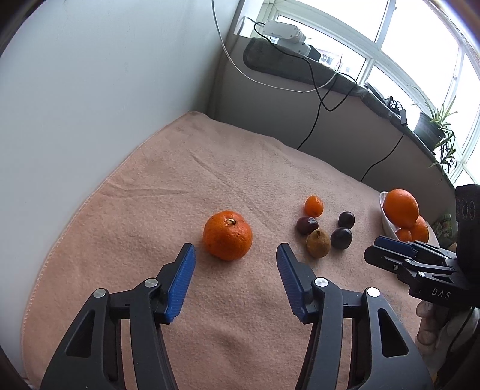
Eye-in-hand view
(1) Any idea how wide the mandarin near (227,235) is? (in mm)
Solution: 40mm
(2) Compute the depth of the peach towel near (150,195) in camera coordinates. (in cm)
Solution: The camera is 16.8cm from the peach towel near (150,195).
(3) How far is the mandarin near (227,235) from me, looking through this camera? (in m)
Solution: The camera is 0.133m from the mandarin near (227,235).
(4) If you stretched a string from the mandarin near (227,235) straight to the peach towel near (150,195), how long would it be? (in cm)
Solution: Looks like 9.1cm.
